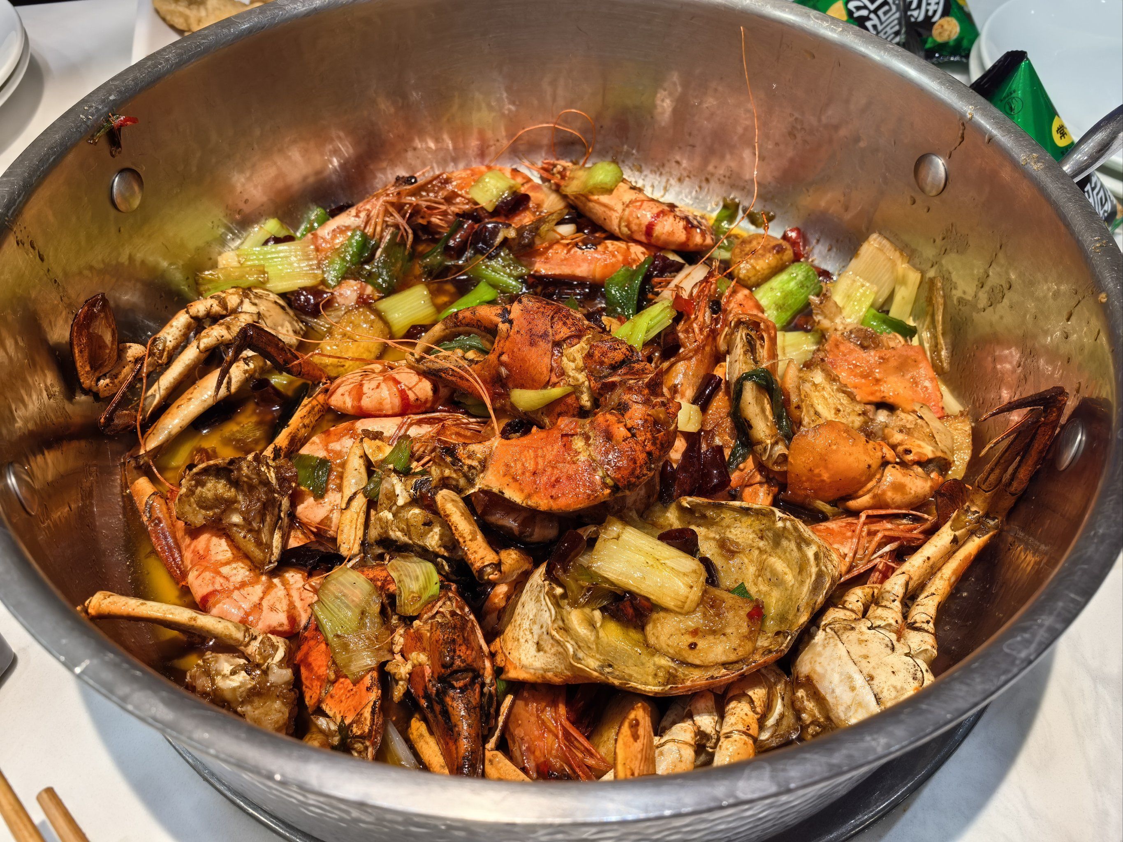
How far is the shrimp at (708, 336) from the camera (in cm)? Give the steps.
Edges: (663, 387), (759, 303)
Real size ~ 5.4 cm
Size in pixels = sqrt((759 - 663)**2 + (387 - 303)**2) = 128 px
Focal length ~ 880 px
Distance = focal length * real size / size in pixels = 880 * 5.4 / 128 = 37.1 cm
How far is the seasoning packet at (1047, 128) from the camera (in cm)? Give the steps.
Edges: (976, 79), (1115, 220)
Real size ~ 9.6 cm
Size in pixels = sqrt((1115 - 976)**2 + (220 - 79)**2) = 198 px
Distance = focal length * real size / size in pixels = 880 * 9.6 / 198 = 42.7 cm
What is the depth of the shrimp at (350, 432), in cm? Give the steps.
Edges: (314, 531), (442, 412)
Real size ~ 5.3 cm
Size in pixels = sqrt((442 - 314)**2 + (531 - 412)**2) = 175 px
Distance = focal length * real size / size in pixels = 880 * 5.3 / 175 = 26.7 cm
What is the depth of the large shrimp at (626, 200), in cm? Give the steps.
Edges: (539, 166), (707, 249)
Real size ~ 9.3 cm
Size in pixels = sqrt((707 - 539)**2 + (249 - 166)**2) = 187 px
Distance = focal length * real size / size in pixels = 880 * 9.3 / 187 = 43.8 cm
